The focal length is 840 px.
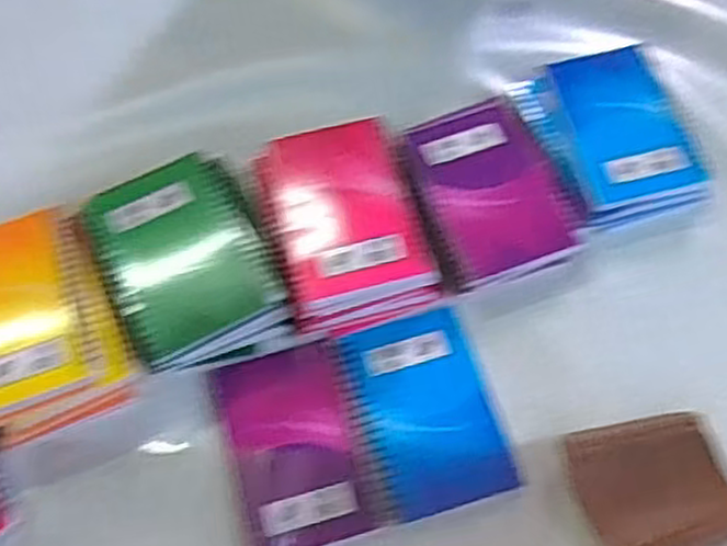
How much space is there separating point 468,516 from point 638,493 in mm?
102

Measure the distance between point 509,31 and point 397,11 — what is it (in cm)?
9.4

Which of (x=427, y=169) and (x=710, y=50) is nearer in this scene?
(x=427, y=169)

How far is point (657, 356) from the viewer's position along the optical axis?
1.812 feet

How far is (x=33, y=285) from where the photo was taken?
54.5 centimetres

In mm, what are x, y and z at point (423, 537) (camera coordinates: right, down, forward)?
(36, 159, 499)

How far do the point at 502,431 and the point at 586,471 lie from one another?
56 millimetres

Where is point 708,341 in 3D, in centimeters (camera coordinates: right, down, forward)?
(22.8, 4.5, 54.9)

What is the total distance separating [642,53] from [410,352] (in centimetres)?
30.1

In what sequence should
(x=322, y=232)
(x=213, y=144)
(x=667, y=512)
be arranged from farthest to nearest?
1. (x=213, y=144)
2. (x=322, y=232)
3. (x=667, y=512)

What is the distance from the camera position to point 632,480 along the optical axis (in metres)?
0.496

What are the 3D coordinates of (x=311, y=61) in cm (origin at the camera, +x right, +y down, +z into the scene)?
(-4.2, -17.1, 68.5)

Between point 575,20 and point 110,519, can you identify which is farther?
point 575,20

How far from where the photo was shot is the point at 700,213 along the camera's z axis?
0.592 meters

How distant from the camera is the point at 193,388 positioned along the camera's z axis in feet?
1.775

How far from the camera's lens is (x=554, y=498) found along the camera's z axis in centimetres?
50.3

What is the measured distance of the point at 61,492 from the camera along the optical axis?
514mm

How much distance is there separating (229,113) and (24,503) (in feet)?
1.056

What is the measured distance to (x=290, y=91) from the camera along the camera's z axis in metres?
0.673

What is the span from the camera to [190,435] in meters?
0.536

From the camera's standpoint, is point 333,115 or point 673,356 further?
point 333,115

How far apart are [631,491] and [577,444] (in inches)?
1.61

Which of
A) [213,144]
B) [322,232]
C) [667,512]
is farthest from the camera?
[213,144]
